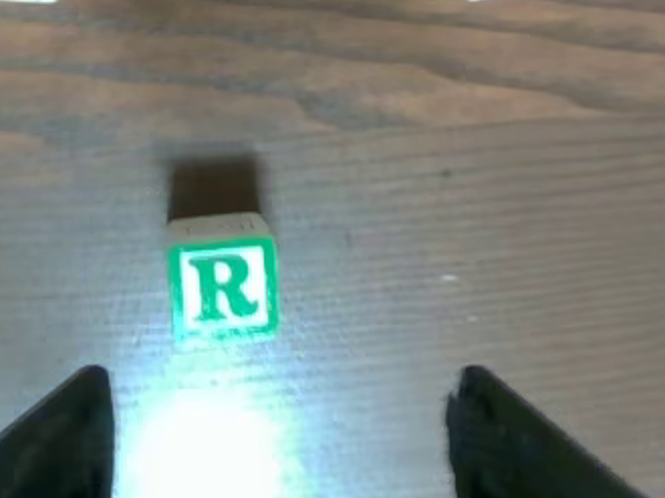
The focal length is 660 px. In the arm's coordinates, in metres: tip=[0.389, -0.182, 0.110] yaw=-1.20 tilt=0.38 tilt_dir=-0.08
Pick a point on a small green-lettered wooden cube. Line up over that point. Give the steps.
Small green-lettered wooden cube: pixel (220, 244)
Spot straight below the gripper: (218, 259)
Gap right in the image ≈ 0.001 m
Gap up in the image ≈ 0.004 m
Image right, in the arm's axes = (cos(yaw), sin(yaw)) = (cos(-1.20), sin(-1.20)) = (0.362, -0.932)
Image up, in the arm's axes = (-sin(yaw), cos(yaw)) = (0.932, 0.362)
Move = gap right × image right + gap up × image up = 0.001 × (0.362, -0.932) + 0.004 × (0.932, 0.362) = (0.004, 0.001) m
Target = tip + move = (0.389, -0.182) + (0.004, 0.001) = (0.393, -0.181) m
Length of the move = √(0.004² + 0.001²) = 0.004 m
Lined up before the move (within 0.02 m)? 0.004 < 0.02, so yes
